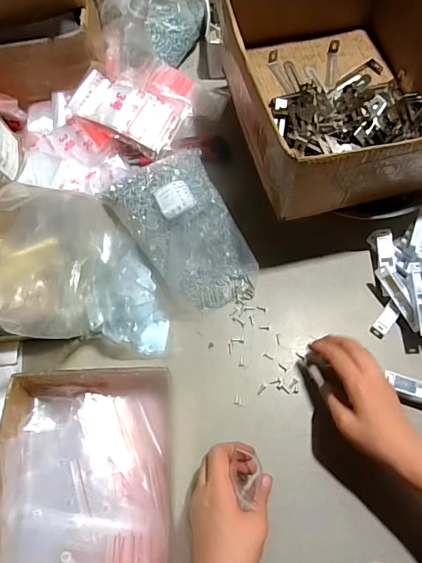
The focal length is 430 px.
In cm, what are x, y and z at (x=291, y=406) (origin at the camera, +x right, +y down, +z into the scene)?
(10.0, 15.4, 52.0)

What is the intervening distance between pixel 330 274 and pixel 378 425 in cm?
23.2

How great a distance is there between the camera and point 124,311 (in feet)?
1.839

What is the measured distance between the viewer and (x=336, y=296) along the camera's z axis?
0.578 m

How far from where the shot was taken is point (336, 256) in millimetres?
602

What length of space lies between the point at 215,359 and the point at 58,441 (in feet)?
0.657

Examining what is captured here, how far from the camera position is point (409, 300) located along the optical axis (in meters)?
0.528

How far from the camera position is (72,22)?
25.01 inches

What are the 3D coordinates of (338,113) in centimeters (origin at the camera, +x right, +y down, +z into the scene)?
(17.2, -22.6, 56.5)

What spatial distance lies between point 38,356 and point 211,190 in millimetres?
307

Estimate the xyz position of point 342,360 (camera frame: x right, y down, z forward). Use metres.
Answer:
(0.144, 0.086, 0.456)

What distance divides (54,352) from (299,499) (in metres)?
0.346

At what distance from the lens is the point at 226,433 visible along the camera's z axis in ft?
1.693

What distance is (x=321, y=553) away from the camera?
458 millimetres

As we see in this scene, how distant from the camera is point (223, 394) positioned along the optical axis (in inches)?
20.93

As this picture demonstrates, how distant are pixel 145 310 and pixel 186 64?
17.72 inches

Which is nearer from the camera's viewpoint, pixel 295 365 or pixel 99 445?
pixel 99 445

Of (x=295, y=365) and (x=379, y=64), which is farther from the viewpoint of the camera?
(x=379, y=64)

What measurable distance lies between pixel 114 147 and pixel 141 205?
140 millimetres

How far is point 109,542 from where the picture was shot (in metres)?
0.441
